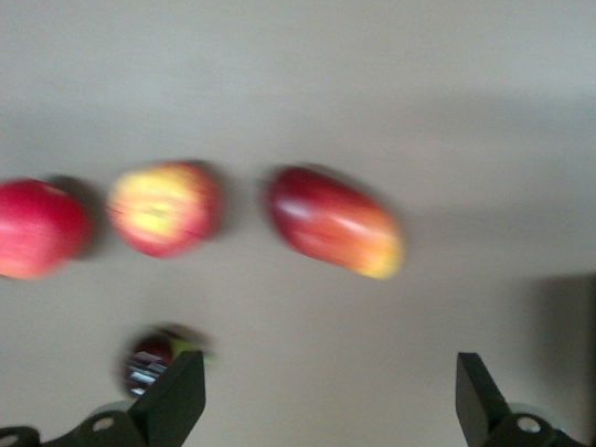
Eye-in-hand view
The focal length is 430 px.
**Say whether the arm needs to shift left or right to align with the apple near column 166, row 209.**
left

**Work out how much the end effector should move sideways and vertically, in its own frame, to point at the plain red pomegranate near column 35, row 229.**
left 23.3 cm, then up 3.6 cm

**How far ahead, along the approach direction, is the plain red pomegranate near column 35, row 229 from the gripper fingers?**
16.1 cm

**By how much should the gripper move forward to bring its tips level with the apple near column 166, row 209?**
15.7 cm

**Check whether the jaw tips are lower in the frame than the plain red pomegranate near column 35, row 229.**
yes

